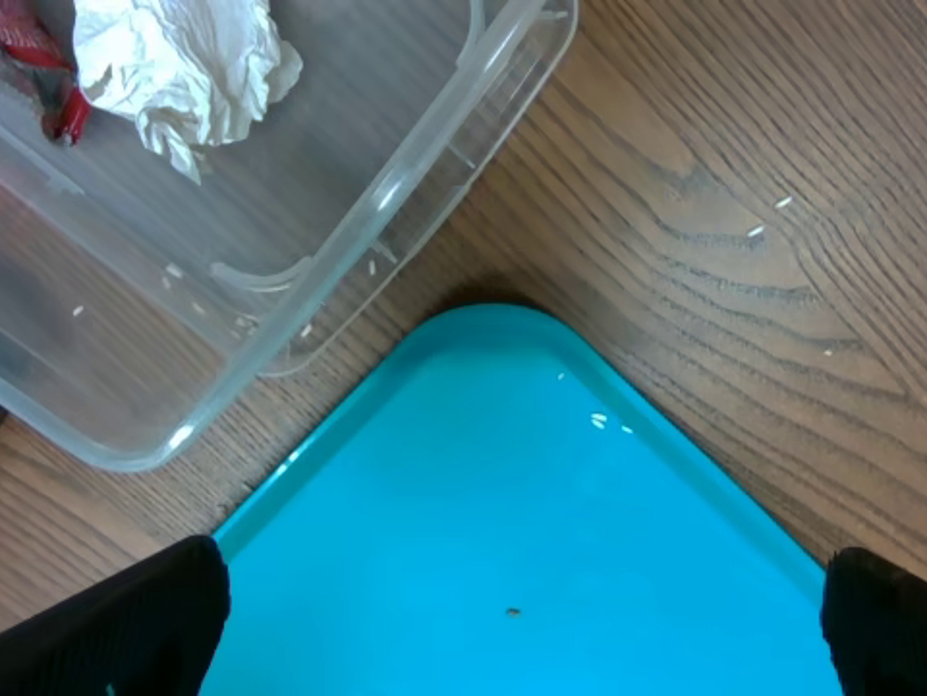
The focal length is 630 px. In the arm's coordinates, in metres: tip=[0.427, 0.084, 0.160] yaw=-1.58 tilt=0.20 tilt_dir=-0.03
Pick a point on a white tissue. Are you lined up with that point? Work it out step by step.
White tissue: pixel (188, 64)
Spot straight below the gripper: (525, 333)
Offset right in the picture ≈ -0.102 m
Offset up in the picture ≈ 0.092 m
Picture right, in the arm's axes = (cos(yaw), sin(yaw)) = (cos(-1.58), sin(-1.58)) = (-0.009, -1.000)
Picture up, in the arm's axes = (-sin(yaw), cos(yaw)) = (1.000, -0.009)
Move = offset right · picture right + offset up · picture up = -0.102 · (-0.009, -1.000) + 0.092 · (1.000, -0.009) = (0.093, 0.101) m
Target = tip + move = (0.427, 0.084) + (0.093, 0.101) = (0.520, 0.185) m
Distance to move = √(0.093² + 0.101²) = 0.137 m
Lined up (within 0.02 m)? 0.137 ≥ 0.02, so no
